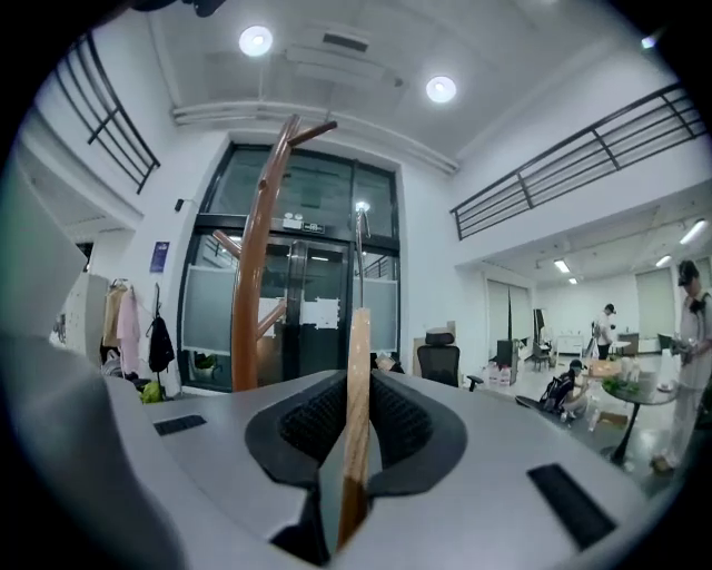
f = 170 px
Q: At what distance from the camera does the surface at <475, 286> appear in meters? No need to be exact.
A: 3.6 m
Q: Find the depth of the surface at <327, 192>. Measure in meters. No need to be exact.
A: 3.2 m
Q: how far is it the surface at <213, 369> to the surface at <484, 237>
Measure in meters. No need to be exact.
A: 5.4 m
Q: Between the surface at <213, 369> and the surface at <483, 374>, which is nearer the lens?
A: The surface at <213, 369>
